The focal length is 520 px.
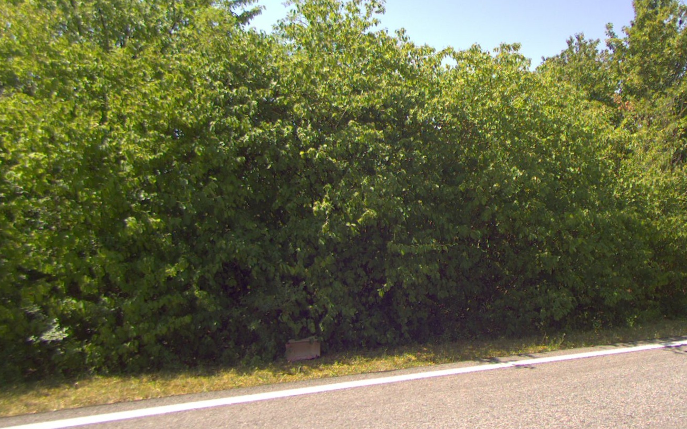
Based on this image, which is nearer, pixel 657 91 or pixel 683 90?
pixel 683 90

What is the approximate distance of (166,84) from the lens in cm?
614

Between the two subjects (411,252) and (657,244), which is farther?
(657,244)

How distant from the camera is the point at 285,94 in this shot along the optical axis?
268 inches

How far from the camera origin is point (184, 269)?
606cm

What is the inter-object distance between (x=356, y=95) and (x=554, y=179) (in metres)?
3.56

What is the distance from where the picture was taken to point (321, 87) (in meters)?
6.10

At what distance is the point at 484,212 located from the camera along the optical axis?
685 centimetres

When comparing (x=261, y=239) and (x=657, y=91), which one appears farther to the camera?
(x=657, y=91)

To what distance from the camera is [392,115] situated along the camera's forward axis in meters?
7.25

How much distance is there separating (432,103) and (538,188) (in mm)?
1762

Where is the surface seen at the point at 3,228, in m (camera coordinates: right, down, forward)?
(-3.37, 0.14, 5.56)

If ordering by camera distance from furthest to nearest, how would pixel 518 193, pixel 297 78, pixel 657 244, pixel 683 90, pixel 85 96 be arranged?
pixel 683 90 → pixel 657 244 → pixel 518 193 → pixel 85 96 → pixel 297 78

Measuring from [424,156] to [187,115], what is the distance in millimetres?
3017

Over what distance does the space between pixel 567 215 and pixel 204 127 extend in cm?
469

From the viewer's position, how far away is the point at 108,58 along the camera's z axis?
6662 millimetres

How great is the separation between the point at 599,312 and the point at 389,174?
461 centimetres

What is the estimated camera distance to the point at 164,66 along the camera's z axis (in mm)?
6289

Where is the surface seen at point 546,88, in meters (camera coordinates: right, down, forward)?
(3.33, -1.98, 8.21)

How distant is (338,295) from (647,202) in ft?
17.7

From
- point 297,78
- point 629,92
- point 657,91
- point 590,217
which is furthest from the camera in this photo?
point 657,91

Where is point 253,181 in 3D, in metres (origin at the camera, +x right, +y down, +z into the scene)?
(-1.14, -0.42, 6.87)

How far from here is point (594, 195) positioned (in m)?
7.73
